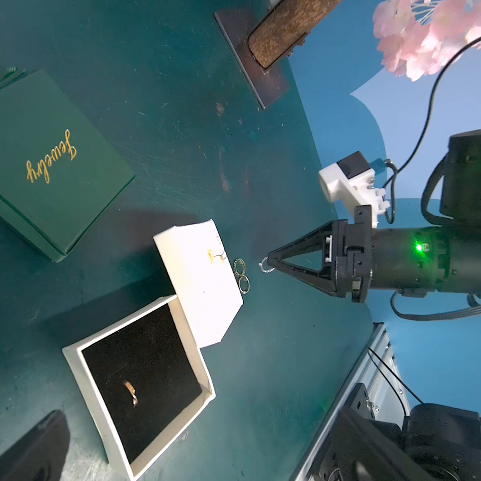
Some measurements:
the green jewellery box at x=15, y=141 fingertip range: 0.164 m.
